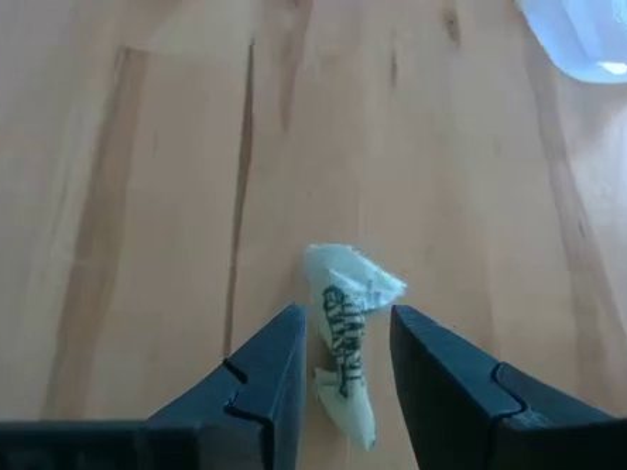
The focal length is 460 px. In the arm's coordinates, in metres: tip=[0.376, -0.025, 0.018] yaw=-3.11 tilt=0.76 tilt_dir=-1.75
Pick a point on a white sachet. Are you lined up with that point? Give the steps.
White sachet: at (353, 288)
Where the gripper would land if lowered straight down: (341, 342)
Offset right in the picture ≈ 0.005 m
Offset up in the picture ≈ 0.016 m
Picture right, in the arm's axes = (cos(yaw), sin(yaw)) = (cos(-3.11), sin(-3.11)) = (-1.000, -0.032)
Picture up, in the arm's axes = (-sin(yaw), cos(yaw)) = (0.032, -1.000)
Move = offset right × picture right + offset up × picture up = 0.005 × (-1.000, -0.032) + 0.016 × (0.032, -1.000) = (-0.004, -0.016) m
Goal = tip + move = (0.376, -0.025) + (-0.004, -0.016) = (0.372, -0.041) m
Distance to move = √((-0.004)² + (-0.016)²) = 0.016 m
Lined up (within 0.02 m)? 0.016 < 0.02, so yes
